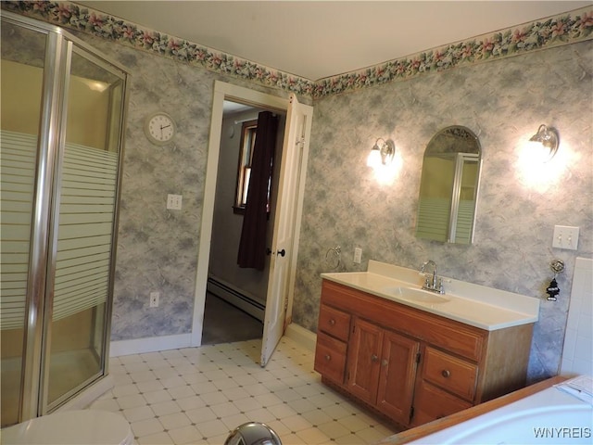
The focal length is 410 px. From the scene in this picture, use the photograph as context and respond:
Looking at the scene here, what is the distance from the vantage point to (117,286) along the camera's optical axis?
301 cm

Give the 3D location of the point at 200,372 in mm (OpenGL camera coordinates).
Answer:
(-684, -1068, -2947)

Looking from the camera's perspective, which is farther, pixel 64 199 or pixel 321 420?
pixel 321 420

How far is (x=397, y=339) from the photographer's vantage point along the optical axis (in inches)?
91.8

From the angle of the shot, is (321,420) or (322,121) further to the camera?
(322,121)

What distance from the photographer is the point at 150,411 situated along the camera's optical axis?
2.38 metres

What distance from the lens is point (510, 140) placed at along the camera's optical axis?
2.32 meters

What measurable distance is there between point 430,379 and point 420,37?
2.03m

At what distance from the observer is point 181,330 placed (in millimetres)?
3350

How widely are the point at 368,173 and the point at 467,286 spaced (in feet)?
3.81

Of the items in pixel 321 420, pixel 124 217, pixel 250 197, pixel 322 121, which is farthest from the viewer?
pixel 250 197

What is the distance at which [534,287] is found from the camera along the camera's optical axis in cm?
219

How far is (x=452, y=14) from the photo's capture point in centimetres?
224

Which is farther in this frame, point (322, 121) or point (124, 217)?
point (322, 121)

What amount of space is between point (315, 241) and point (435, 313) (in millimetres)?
1651

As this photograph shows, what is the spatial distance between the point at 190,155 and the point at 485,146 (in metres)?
2.11

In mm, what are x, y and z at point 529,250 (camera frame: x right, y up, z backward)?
(1249, -151, -2213)

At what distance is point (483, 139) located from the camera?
2.46 meters

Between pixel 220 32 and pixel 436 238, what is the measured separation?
2.03 meters

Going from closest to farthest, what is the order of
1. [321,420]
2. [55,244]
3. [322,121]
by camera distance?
[55,244] < [321,420] < [322,121]

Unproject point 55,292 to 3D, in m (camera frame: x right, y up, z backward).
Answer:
(-1.21, -0.35, -2.07)

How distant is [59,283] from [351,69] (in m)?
2.58

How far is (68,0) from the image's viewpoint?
2.64m
